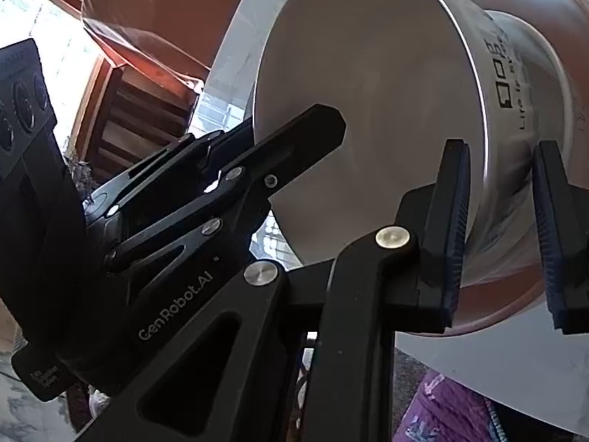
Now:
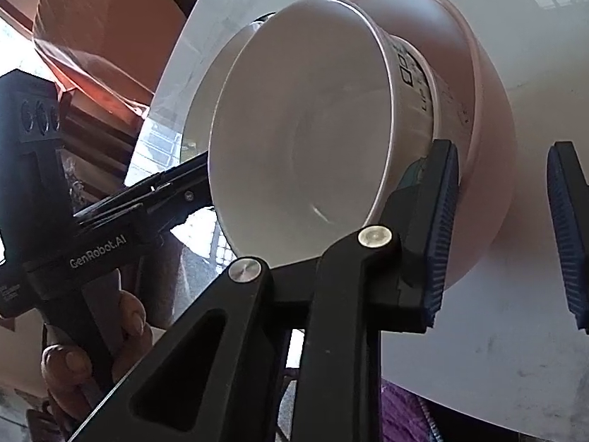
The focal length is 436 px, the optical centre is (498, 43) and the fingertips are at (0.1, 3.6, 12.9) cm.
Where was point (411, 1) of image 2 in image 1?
out of view
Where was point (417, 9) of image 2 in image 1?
out of view
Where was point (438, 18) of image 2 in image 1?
out of view
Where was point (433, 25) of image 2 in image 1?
[554, 7]
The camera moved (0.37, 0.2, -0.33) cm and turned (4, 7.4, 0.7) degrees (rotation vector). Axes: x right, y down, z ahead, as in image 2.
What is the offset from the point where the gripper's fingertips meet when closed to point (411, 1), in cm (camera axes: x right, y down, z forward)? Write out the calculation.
Same point in image 1: out of view, so can't triangulate
Depth ≈ 16.0 cm
Right of the camera = (x - centre x) × depth / focal length = (411 - 498) × 16.0 / 436 = -3.2 cm
Down from the camera = (y - centre y) × depth / focal length = (1 - 43) × 16.0 / 436 = -1.5 cm
Offset = (right, down, depth) - fingertips = (-3.2, -1.5, 16.0) - (0.1, 3.6, 12.9) = (-3.3, -5.1, 3.1) cm
Would the fingertips close on that exact spot? no
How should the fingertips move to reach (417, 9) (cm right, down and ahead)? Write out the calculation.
Same point in image 1: out of view, so can't triangulate
Depth ≈ 16.0 cm
Right of the camera = (x - centre x) × depth / focal length = (417 - 498) × 16.0 / 436 = -3.0 cm
Down from the camera = (y - centre y) × depth / focal length = (9 - 43) × 16.0 / 436 = -1.2 cm
Offset = (right, down, depth) - fingertips = (-3.0, -1.2, 16.0) - (0.1, 3.6, 12.9) = (-3.1, -4.8, 3.1) cm
Would the fingertips close on that exact spot? no
